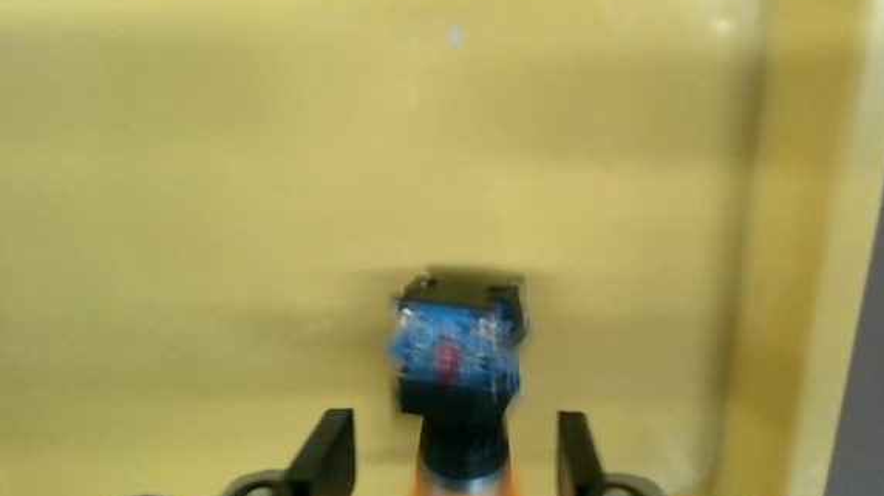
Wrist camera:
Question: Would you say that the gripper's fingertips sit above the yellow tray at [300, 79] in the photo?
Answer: No.

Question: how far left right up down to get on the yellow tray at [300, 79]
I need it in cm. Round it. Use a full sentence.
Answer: The in-plane displacement between the gripper axis and the yellow tray amounts to 5 centimetres left and 10 centimetres up.

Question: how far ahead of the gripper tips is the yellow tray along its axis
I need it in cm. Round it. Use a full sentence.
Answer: The along-axis distance from the fingertips to the yellow tray works out to 2 centimetres.

